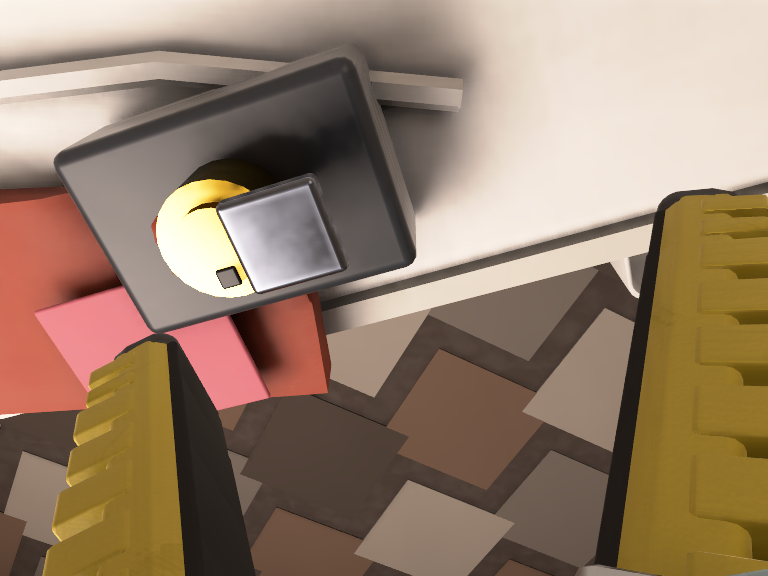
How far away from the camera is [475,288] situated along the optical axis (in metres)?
0.32

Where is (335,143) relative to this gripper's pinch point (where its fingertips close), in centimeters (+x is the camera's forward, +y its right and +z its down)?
(9.5, -2.6, -6.3)

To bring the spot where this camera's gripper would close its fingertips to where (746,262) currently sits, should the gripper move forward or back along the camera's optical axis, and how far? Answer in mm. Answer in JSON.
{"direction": "back", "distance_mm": 46}

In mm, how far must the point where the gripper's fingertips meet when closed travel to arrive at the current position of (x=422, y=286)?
183

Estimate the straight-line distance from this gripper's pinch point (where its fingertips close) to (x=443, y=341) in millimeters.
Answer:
1138

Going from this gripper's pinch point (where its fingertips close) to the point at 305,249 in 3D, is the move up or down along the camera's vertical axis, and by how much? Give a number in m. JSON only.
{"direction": "up", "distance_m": 0.021}

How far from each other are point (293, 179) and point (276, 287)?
0.04 metres

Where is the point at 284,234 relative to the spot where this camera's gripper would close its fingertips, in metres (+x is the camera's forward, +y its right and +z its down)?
(0.066, -0.041, -0.026)

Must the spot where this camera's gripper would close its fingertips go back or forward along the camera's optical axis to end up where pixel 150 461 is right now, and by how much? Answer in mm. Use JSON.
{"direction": "back", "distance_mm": 41}

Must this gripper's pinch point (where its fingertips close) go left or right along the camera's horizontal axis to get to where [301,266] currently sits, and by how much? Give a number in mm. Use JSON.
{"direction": "left", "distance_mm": 36}

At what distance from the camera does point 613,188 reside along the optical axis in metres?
0.29

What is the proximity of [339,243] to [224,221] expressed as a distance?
0.04 metres

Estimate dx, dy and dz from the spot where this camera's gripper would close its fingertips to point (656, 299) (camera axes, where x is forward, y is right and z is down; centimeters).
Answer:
(-4.4, 3.6, -0.6)

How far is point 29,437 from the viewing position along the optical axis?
1.43 metres

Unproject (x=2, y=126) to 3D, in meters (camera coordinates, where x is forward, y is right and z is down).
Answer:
(0.289, -0.180, -0.076)

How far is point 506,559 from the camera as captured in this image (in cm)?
158.0

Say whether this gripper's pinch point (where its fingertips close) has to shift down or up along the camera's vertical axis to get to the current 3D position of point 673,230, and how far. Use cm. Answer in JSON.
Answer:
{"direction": "up", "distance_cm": 1.8}

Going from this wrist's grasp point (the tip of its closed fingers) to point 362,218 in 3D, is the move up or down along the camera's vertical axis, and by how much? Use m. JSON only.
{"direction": "up", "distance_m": 0.036}

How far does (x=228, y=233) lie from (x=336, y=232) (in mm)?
36

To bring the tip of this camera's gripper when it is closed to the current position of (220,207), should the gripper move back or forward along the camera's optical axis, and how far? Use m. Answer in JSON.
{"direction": "forward", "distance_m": 0.063}
